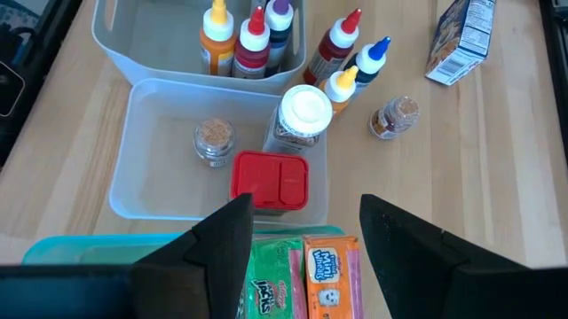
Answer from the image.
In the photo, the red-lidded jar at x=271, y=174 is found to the left of the gripper.
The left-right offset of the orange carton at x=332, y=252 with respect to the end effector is 23 mm to the right.
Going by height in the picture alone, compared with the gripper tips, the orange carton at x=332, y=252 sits lower.
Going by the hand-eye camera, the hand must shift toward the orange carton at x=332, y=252 down.
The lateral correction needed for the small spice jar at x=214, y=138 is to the left.
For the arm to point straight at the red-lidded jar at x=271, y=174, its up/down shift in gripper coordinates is 43 mm down.
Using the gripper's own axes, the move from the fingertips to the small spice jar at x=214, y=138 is 74 mm to the left, 21 mm down and 160 mm forward.
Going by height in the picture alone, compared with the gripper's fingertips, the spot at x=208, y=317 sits lower.
